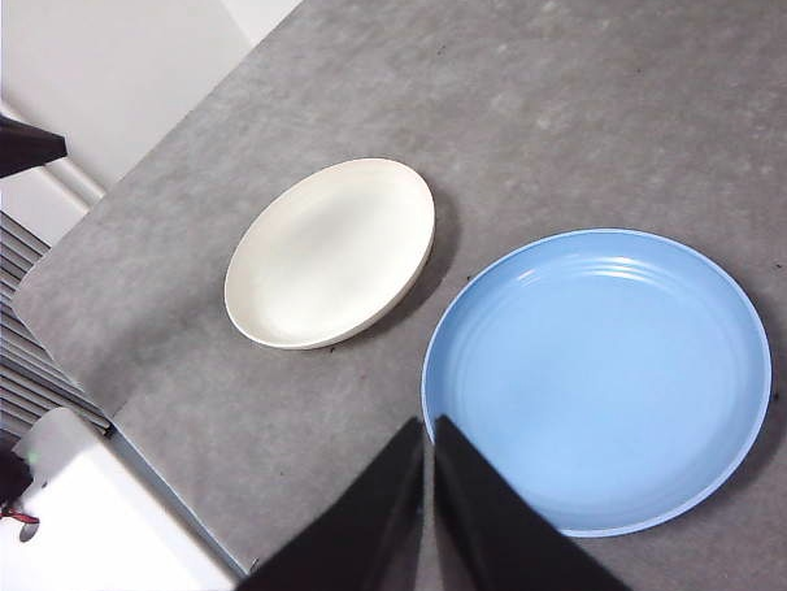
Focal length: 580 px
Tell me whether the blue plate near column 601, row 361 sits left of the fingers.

Nope

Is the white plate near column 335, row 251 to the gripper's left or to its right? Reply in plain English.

Relative to the end effector, the white plate near column 335, row 251 falls on the left.

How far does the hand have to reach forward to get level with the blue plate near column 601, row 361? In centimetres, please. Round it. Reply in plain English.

The along-axis distance from the fingertips to the blue plate near column 601, row 361 works out to 22 cm.

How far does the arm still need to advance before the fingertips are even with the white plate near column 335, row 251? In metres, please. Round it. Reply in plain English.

The fingertips would draw level with the white plate near column 335, row 251 after a forward move of 0.40 m.

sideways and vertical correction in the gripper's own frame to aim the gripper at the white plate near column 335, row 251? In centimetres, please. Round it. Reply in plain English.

The in-plane displacement from the gripper axis to the white plate near column 335, row 251 amounts to 8 cm to the left and 8 cm down.

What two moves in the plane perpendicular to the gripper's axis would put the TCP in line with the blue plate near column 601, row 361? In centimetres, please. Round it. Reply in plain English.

In the tool frame, pointing the fingers straight at the blue plate near column 601, row 361 calls for a shift of 11 cm to the right and 10 cm down.

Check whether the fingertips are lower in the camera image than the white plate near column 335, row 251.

Yep.

